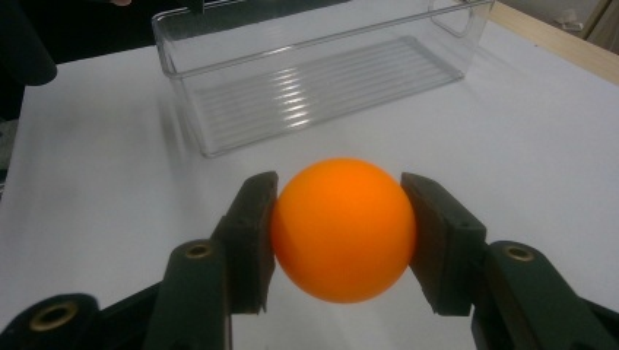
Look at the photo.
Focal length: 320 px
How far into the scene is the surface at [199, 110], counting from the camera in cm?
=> About 21.4 centimetres.
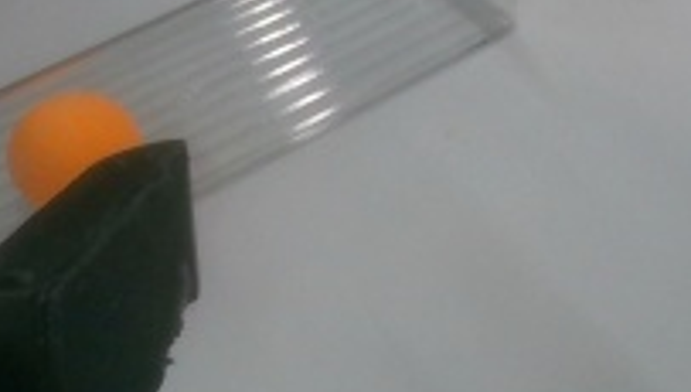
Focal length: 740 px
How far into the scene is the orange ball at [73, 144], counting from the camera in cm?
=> About 21.7 centimetres.
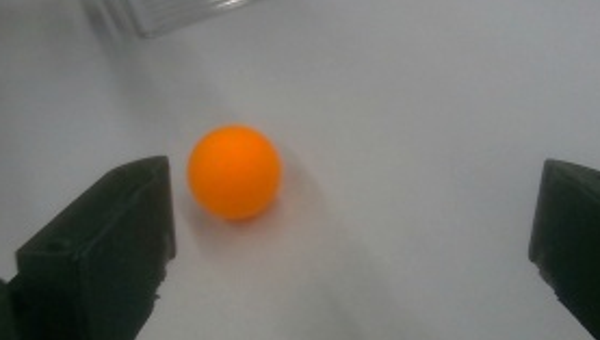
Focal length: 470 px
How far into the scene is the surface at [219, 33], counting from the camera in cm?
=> About 31.1 centimetres.
